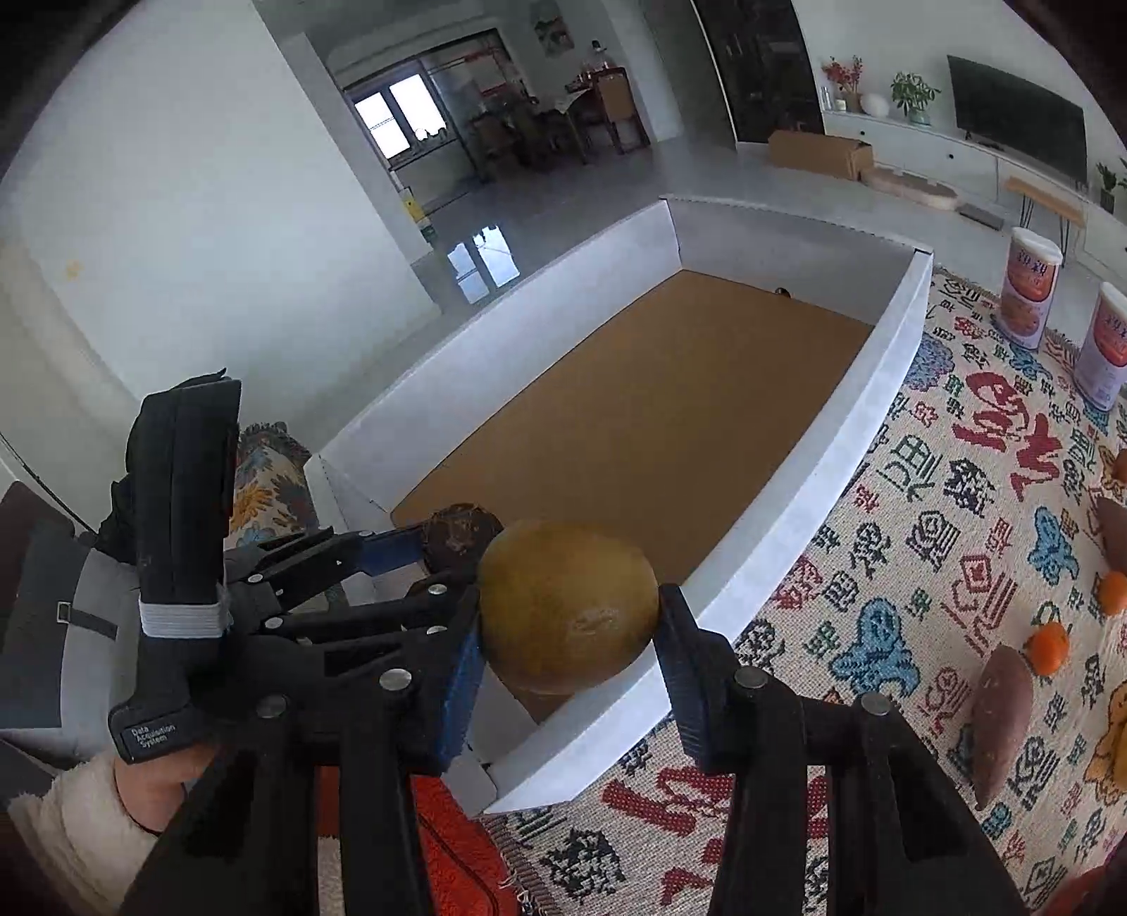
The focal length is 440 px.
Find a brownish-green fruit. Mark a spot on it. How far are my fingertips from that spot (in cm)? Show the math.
Where the fingertips would meet: pixel (573, 604), depth ≈ 12.9 cm
Brownish-green fruit: pixel (569, 596), depth ≈ 9.6 cm
Ahead = object depth - fingertip depth = 9.6 - 12.9 = -3.3 cm
Right of the fingertips ≈ -0.1 cm
Down from the fingertips ≈ -1.1 cm
Distance = sqrt(ahead^2 + right^2 + down^2) = sqrt((-3.3)^2 + (-0.1)^2 + (-1.1)^2) = 3.5 cm
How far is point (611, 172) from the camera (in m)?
2.69
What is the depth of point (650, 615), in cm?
10.3
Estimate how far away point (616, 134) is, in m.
3.03
